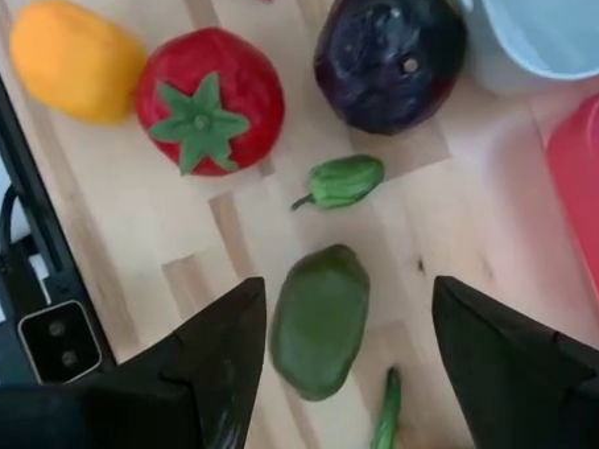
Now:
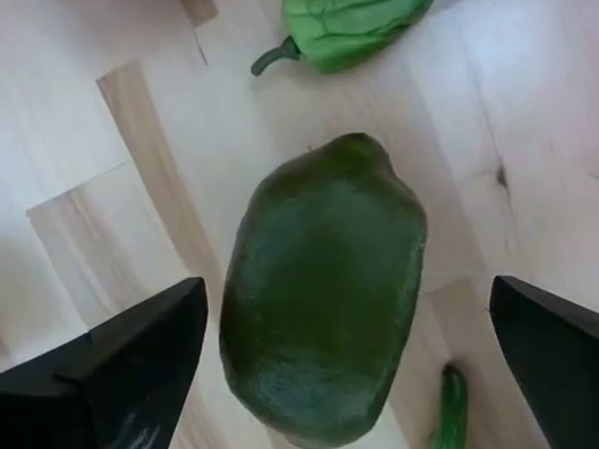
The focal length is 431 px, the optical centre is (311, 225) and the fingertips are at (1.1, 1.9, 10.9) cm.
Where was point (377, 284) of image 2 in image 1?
[345, 322]
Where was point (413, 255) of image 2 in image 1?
[361, 309]
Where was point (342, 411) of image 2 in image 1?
[324, 376]
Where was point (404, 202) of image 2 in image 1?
[361, 283]
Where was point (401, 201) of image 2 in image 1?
[360, 282]
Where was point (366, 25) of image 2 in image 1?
[347, 192]
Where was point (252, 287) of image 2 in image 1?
[287, 320]
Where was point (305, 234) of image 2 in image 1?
[313, 296]
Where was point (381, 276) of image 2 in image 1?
[347, 319]
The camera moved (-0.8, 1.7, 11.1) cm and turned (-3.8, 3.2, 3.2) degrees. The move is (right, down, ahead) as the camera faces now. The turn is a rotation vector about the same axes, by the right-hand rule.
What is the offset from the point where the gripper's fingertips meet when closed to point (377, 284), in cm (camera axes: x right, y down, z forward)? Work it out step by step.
Match in image 1: (345, 322)
Lens distortion: small
Without the rotation = (345, 322) rotated by (3.8, -3.2, -3.2) degrees = (325, 291)
Parallax in x = 325 - 377 = -52 px
Pixels from centre = 325 - 311 = 14 px
Depth = (focal length * move right - pixels from centre * move ahead) / parallax = (431 * (-0.8) - 14 * 11.1) / (-52) = (-344.8 - 155.4) / (-52) = -500.2 / (-52) = 9.6 cm
Right of the camera = (x - centre x) * depth / focal length = (377 - 311) * 9.6 / 431 = 1.5 cm
Down from the camera = (y - centre y) * depth / focal length = (284 - 225) * 9.6 / 431 = 1.3 cm
From the fingertips = (right, down, depth) - fingertips = (1.5, 1.3, 9.6) - (1.1, 1.9, 10.9) = (0.4, -0.6, -1.3) cm
Would closing now pinch that exact spot? yes
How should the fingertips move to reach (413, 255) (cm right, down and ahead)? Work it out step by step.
Match in image 1: (361, 309)
Lens distortion: small
Without the rotation = (361, 309) rotated by (3.8, -3.2, -3.2) degrees = (340, 277)
Parallax in x = 340 - 413 = -73 px
Pixels from centre = 340 - 311 = 29 px
Depth = (focal length * move right - pixels from centre * move ahead) / parallax = (431 * (-0.8) - 29 * 11.1) / (-73) = (-344.8 - 321.9) / (-73) = -666.7 / (-73) = 9.1 cm
Right of the camera = (x - centre x) * depth / focal length = (413 - 311) * 9.1 / 431 = 2.2 cm
Down from the camera = (y - centre y) * depth / focal length = (255 - 225) * 9.1 / 431 = 0.6 cm
From the fingertips = (right, down, depth) - fingertips = (2.2, 0.6, 9.1) - (1.1, 1.9, 10.9) = (1.1, -1.3, -1.8) cm
Would closing now pinch that exact spot? maybe
